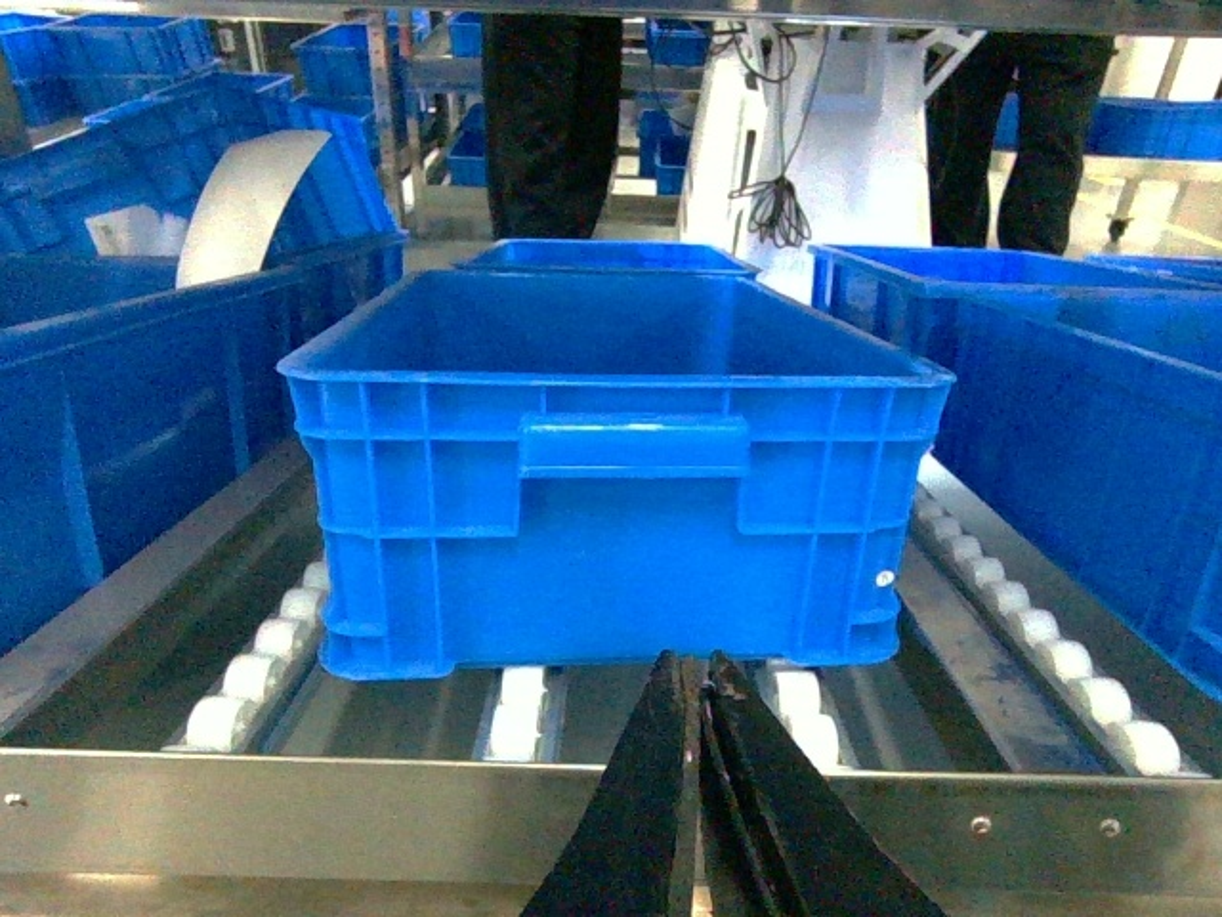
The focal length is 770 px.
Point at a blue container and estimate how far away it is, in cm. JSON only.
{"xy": [575, 467], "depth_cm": 34.6}
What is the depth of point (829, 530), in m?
0.39
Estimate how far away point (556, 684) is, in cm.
42.4
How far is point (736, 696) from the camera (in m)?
0.09
